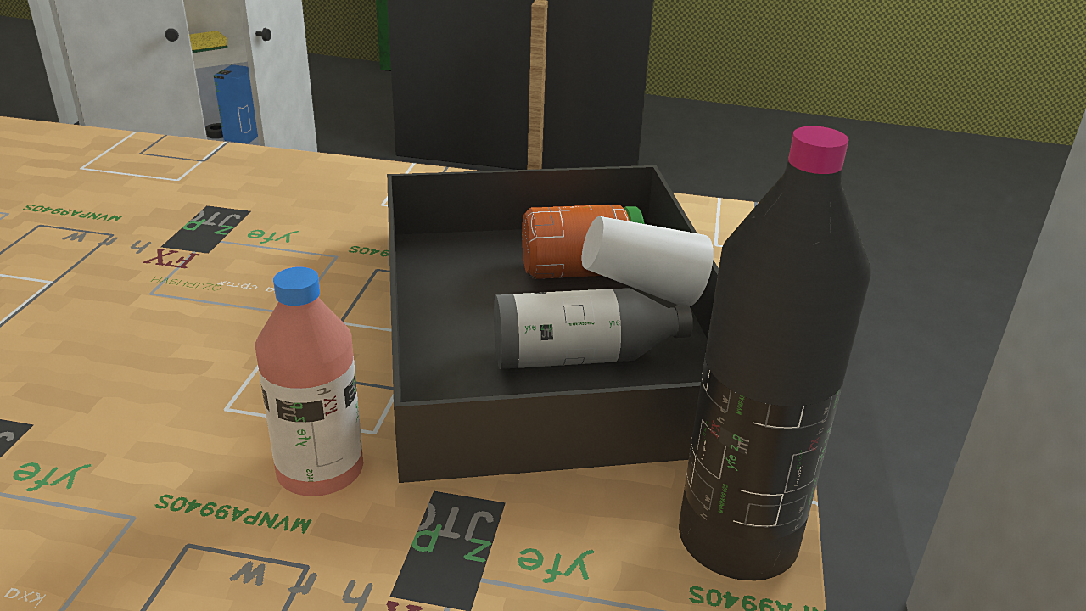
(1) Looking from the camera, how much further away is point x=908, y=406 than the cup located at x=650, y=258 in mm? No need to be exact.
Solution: 1068 mm
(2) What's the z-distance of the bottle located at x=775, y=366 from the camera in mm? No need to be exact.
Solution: 552 mm
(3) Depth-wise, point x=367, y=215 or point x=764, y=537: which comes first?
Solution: point x=764, y=537
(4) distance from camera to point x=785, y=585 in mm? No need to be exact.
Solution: 647 mm
